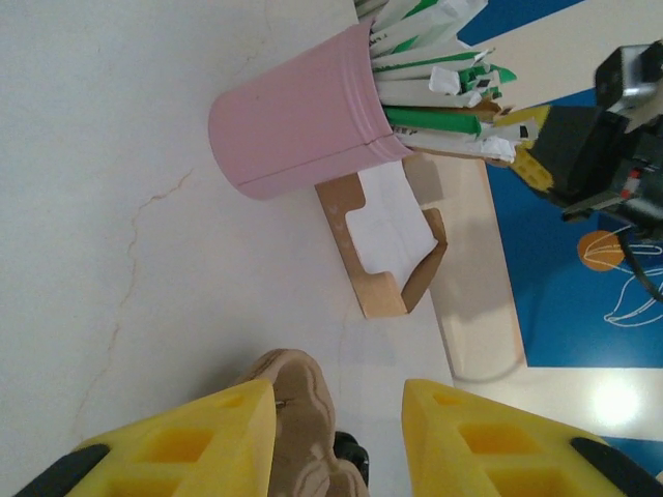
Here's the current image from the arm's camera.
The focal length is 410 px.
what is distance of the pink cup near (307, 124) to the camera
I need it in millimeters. 294 mm
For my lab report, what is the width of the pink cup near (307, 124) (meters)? 0.094 m
